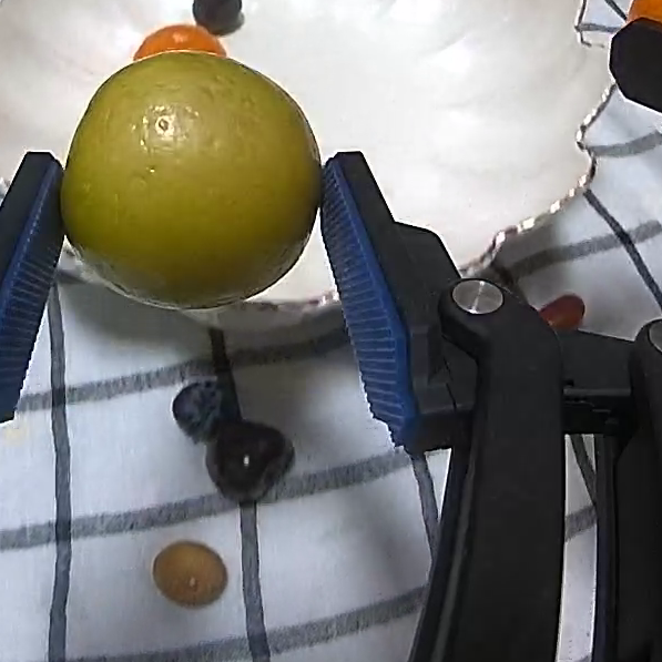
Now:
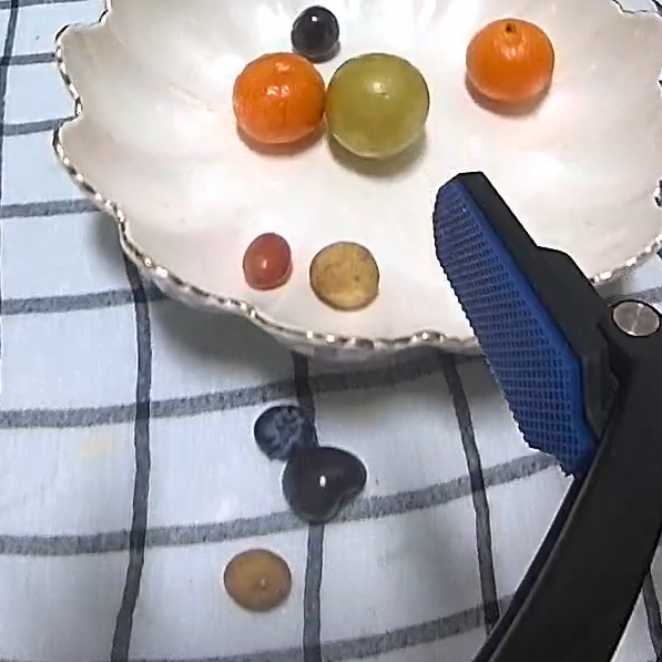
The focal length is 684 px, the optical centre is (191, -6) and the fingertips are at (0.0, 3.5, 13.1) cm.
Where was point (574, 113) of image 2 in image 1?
[489, 67]
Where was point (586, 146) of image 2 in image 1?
[502, 99]
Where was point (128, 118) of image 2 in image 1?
[26, 98]
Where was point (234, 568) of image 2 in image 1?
[162, 563]
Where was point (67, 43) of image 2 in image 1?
out of view
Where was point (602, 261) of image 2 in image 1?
[524, 208]
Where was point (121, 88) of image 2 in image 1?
[18, 69]
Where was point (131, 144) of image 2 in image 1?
[29, 124]
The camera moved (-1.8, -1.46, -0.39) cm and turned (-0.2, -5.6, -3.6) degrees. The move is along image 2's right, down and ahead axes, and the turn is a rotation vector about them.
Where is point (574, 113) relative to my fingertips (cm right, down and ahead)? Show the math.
Same point in image 1: (489, 67)
Lens distortion: too large to triangulate
Depth ≈ 29.5 cm
Right of the camera ≈ 18.8 cm
Down from the camera ≈ 5.9 cm
Offset = (right, down, depth) - fingertips = (18.8, 5.9, 29.5) - (0.0, 3.5, 13.1) = (18.8, 2.4, 16.4) cm
Between the fingers? no
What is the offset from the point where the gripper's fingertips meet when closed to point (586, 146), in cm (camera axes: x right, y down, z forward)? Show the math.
Same point in image 1: (502, 99)
Lens distortion: too large to triangulate
Depth ≈ 27.7 cm
Right of the camera ≈ 18.5 cm
Down from the camera ≈ 7.2 cm
Offset = (right, down, depth) - fingertips = (18.5, 7.2, 27.7) - (0.0, 3.5, 13.1) = (18.5, 3.7, 14.6) cm
Between the fingers? no
